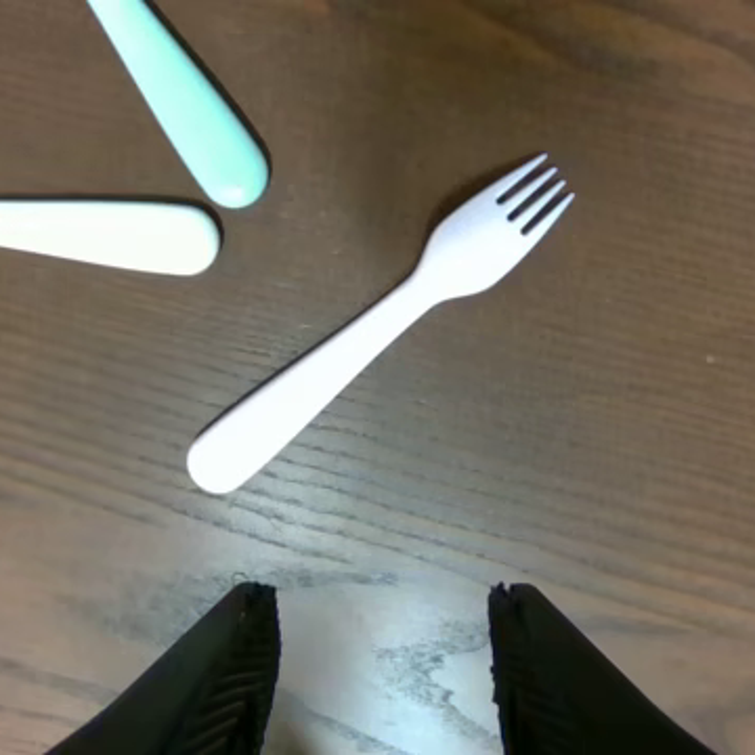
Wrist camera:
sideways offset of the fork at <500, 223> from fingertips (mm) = 40 to the right
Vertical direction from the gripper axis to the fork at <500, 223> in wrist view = up
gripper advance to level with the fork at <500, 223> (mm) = 145
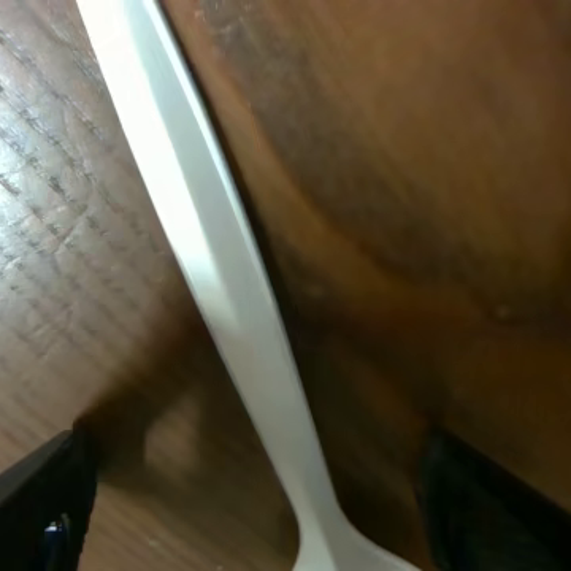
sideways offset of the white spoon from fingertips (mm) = 12 to the left
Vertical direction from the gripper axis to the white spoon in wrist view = up
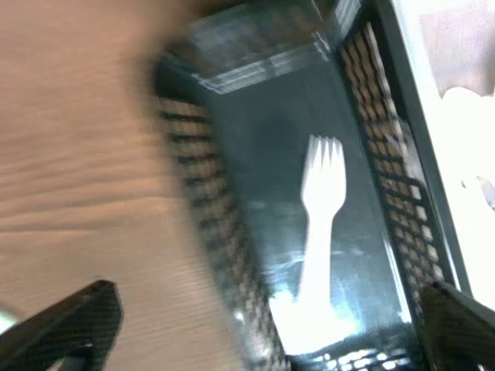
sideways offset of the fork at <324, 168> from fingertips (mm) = 43 to the right
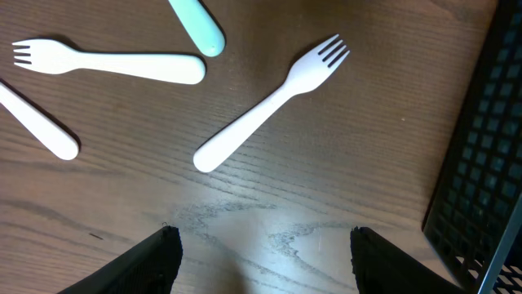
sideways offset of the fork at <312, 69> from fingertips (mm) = 39 to the right
